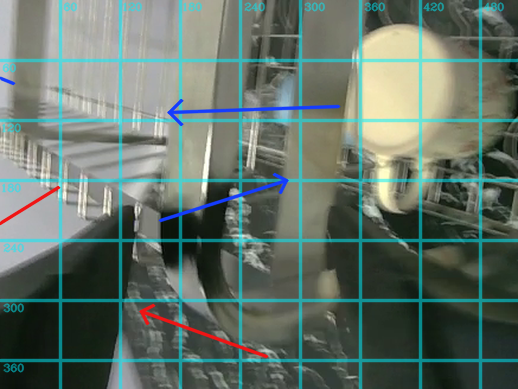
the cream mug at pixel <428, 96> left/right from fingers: 140mm to the right
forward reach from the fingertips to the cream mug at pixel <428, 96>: 165mm
